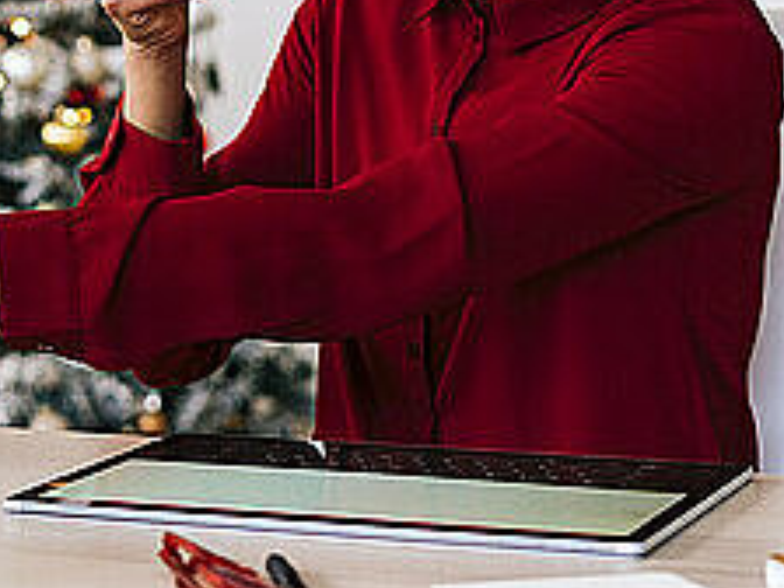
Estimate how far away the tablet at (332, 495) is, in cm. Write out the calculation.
Endpoints: (61, 472), (710, 514)
True size ≈ 34.0 cm
Size in the image = √((710 − 61)² + (514 − 472)²) = 650 px
Focal length ≈ 2490 px
Distance from the camera = focal length × true size ÷ size in the image = 2490 × 34.0 ÷ 650 = 130.2 cm
